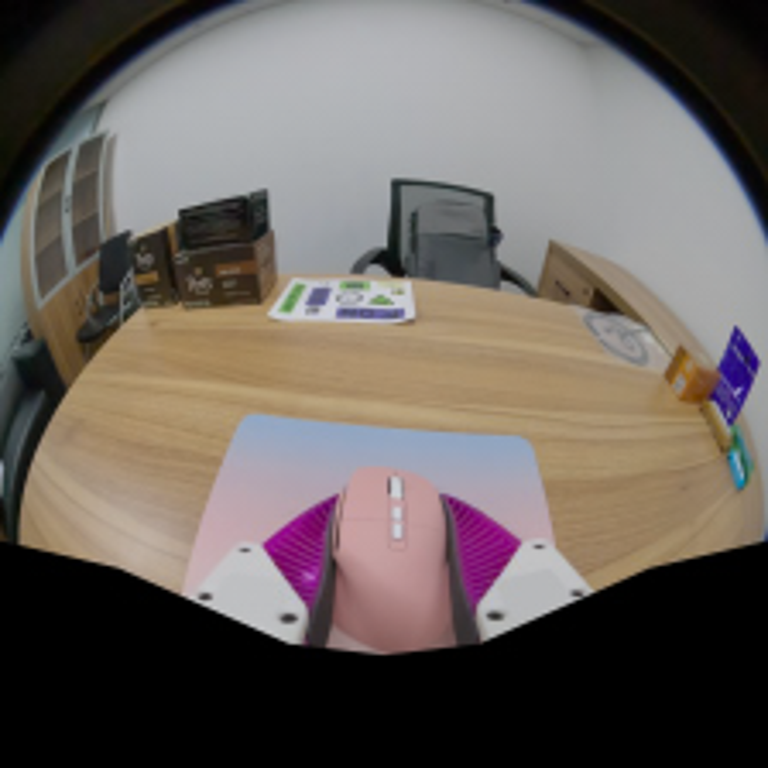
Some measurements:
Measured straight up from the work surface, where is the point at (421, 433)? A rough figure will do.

0 millimeters

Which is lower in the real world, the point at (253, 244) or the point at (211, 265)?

the point at (211, 265)

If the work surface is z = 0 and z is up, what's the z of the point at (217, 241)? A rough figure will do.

107 millimeters

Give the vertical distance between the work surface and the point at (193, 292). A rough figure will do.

31 millimeters

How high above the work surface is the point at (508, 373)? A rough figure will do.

0 millimeters

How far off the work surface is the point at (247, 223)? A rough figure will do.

128 millimeters

